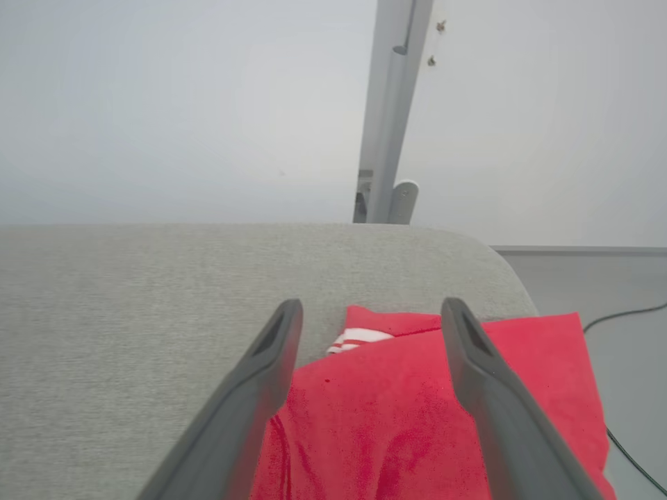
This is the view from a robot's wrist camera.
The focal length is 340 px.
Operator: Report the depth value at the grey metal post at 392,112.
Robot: About 51.6 cm
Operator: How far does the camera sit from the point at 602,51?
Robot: About 49.2 cm
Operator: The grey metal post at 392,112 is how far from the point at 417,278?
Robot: About 30.1 cm
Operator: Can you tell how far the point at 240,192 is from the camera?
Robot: About 50.6 cm
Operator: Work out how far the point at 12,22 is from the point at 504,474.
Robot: About 50.2 cm
